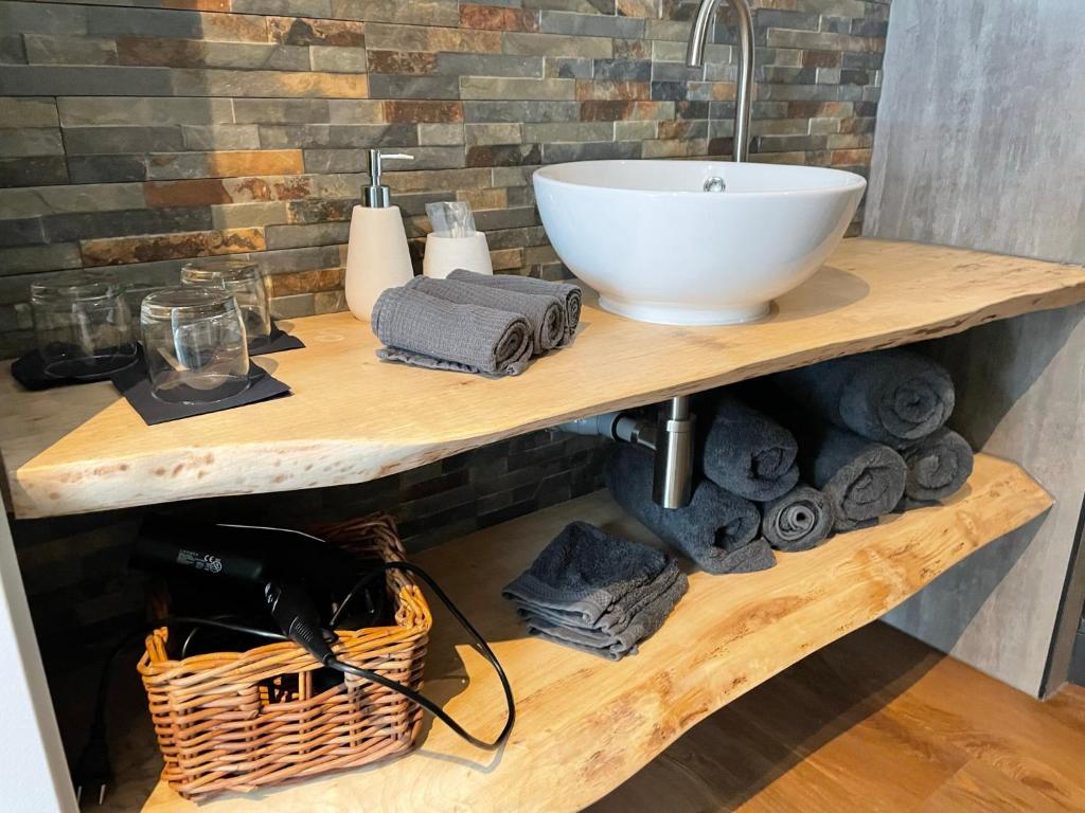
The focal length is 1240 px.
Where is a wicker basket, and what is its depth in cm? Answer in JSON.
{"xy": [280, 698], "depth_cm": 109.0}
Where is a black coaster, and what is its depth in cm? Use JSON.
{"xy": [176, 412], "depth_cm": 103.5}
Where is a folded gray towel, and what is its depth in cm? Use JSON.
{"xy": [874, 395], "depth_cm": 146.7}
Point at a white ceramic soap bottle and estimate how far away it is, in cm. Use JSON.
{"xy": [374, 245], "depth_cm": 127.2}
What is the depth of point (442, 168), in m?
1.377
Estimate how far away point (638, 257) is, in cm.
122.9
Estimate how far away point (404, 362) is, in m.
1.169
